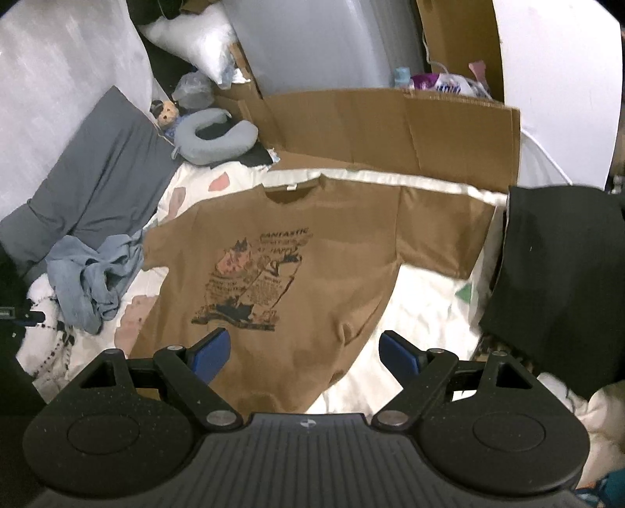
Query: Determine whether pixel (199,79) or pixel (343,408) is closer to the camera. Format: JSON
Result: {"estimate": "pixel (343,408)"}
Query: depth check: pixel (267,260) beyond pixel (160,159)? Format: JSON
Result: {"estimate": false}
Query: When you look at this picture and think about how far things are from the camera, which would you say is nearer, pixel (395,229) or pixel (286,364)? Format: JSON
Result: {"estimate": "pixel (286,364)"}
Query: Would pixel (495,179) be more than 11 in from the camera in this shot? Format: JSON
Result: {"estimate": true}
